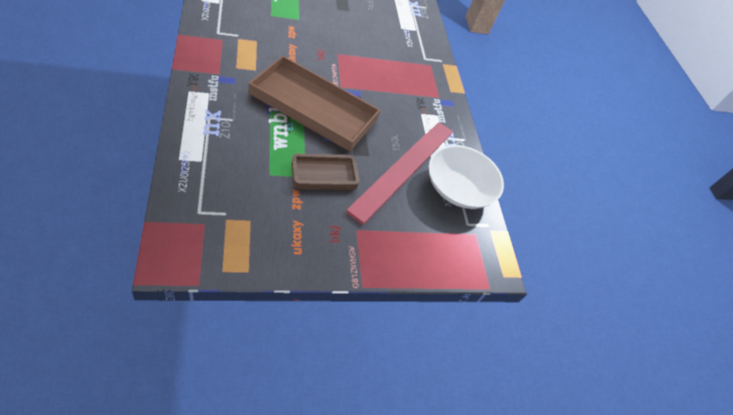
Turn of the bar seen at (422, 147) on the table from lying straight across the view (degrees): 54
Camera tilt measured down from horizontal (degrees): 52
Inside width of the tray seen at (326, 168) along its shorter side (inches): 1.8
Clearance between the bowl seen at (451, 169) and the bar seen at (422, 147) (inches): 0.7
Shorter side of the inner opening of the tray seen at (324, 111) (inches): 3.6
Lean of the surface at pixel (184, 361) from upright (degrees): 90
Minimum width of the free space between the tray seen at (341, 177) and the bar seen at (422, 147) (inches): 0.6
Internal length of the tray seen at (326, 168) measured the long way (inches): 3.5
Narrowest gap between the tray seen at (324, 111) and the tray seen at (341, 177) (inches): 0.8
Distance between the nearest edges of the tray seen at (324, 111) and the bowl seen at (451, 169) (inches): 4.7
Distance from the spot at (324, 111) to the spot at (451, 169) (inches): 9.3
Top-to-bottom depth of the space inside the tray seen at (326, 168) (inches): 0.4
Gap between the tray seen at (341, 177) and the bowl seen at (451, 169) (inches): 4.4
